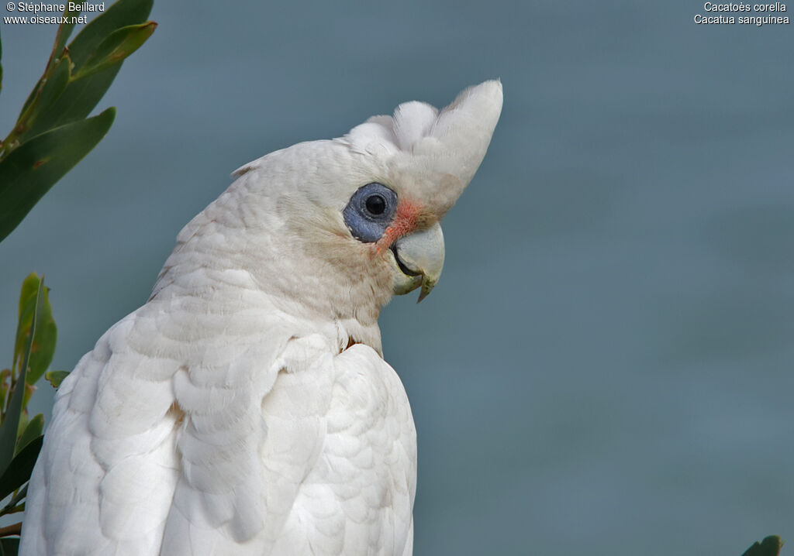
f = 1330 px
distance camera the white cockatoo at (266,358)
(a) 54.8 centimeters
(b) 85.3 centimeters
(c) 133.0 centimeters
a
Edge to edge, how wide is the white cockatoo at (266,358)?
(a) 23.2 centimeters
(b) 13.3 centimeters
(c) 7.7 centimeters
b
